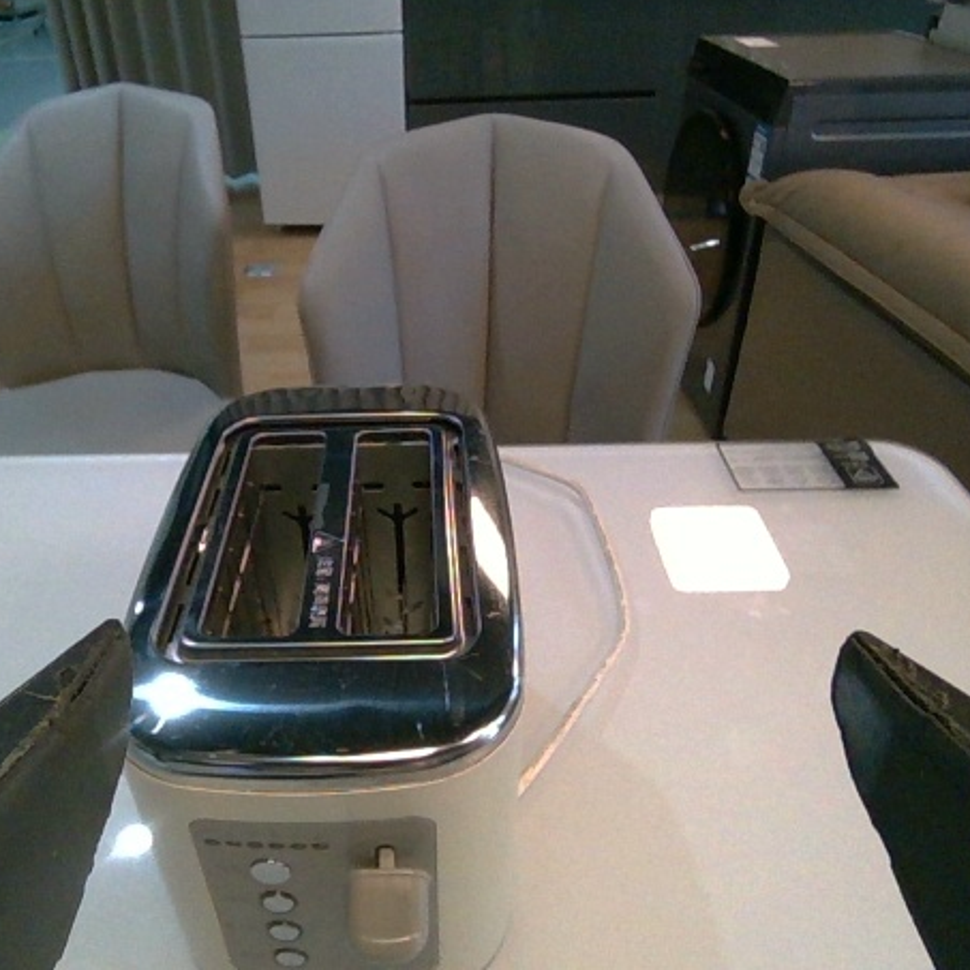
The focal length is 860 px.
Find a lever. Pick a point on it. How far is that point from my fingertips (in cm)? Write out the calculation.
Where the fingertips would meet: at (478, 657), depth ≈ 10.0 cm
Lever: at (386, 896), depth ≈ 29.0 cm
Forward = object depth - fingertip depth = 29.0 - 10.0 = 19.0 cm
Right of the fingertips ≈ -1.6 cm
Down from the fingertips ≈ 12.4 cm
Distance = √(forward² + right² + down²) = √(19.0² + (-1.6)² + 12.4²) = 22.7 cm
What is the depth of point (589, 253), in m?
1.080
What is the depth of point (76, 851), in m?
0.086
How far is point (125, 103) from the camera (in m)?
1.349
